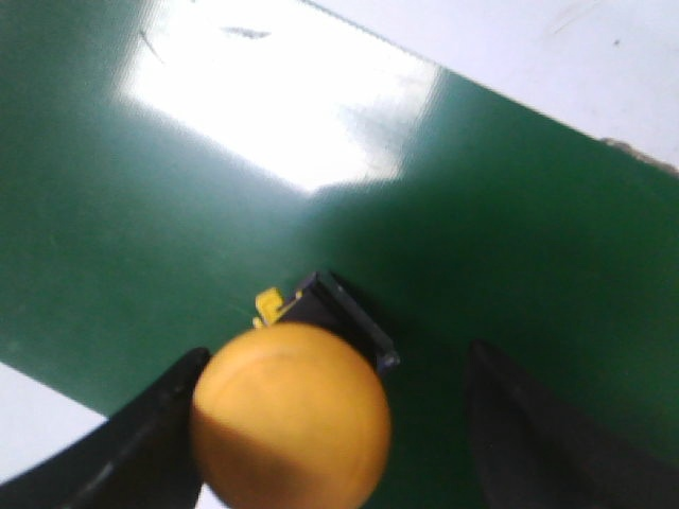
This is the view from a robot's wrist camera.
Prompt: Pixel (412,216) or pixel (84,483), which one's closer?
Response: Pixel (84,483) is closest.

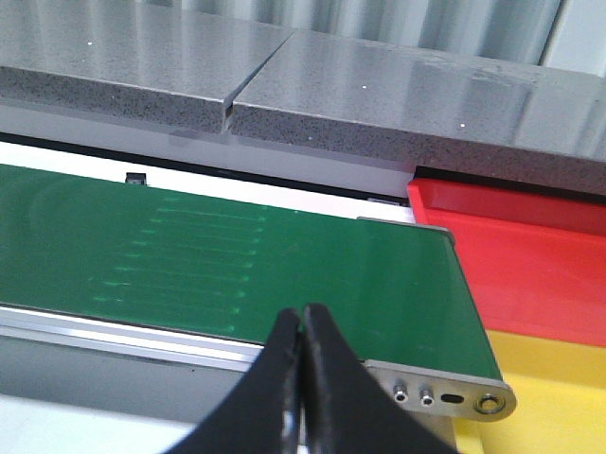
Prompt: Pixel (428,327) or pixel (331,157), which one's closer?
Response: Pixel (428,327) is closest.

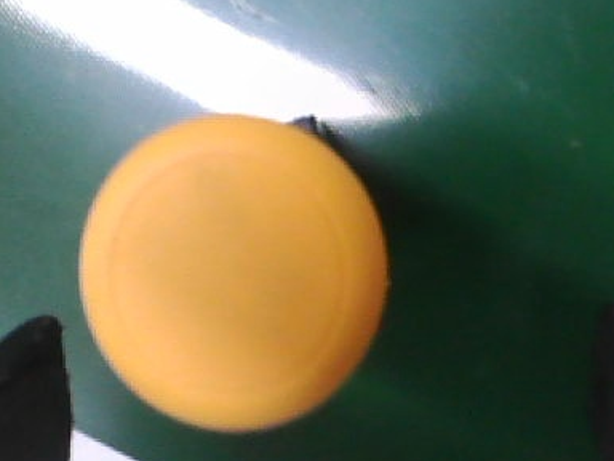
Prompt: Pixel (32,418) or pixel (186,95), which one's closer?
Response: Pixel (32,418) is closest.

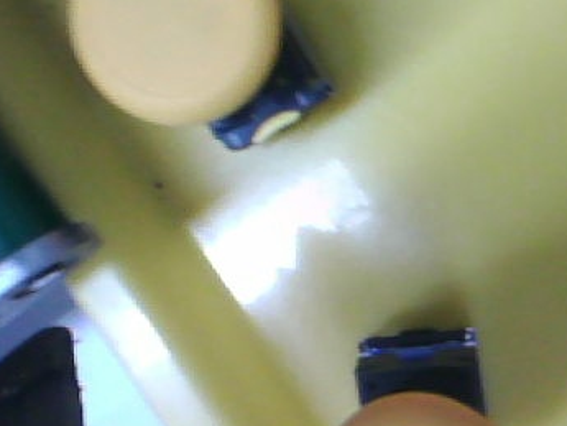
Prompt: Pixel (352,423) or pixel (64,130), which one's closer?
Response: Pixel (352,423) is closest.

